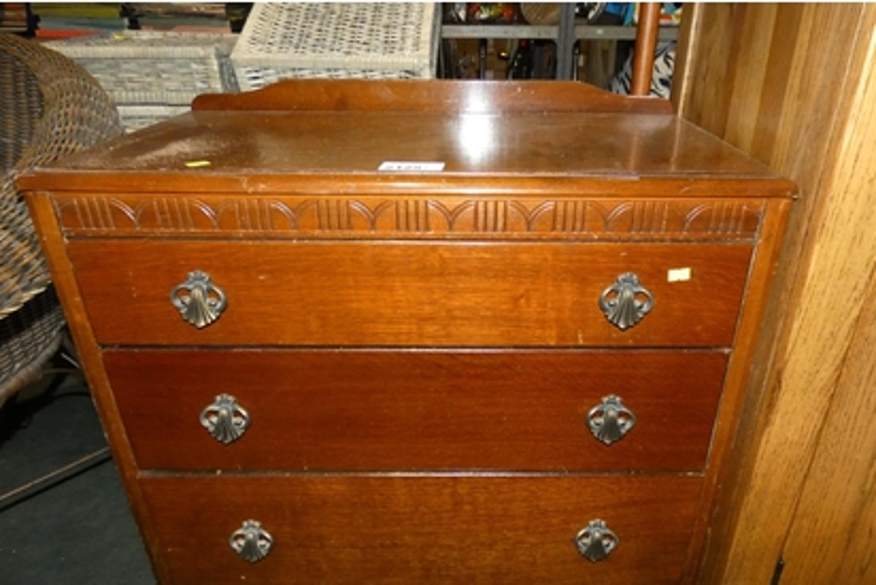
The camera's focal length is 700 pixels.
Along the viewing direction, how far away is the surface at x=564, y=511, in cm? 83 centimeters
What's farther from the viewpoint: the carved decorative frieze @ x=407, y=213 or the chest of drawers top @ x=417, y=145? The chest of drawers top
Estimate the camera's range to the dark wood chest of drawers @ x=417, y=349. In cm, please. 73 centimeters
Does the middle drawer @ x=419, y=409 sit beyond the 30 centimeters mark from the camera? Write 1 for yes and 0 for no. 1
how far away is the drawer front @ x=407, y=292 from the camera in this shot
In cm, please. 70 centimeters
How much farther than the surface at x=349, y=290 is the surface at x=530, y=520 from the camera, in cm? 14 centimeters
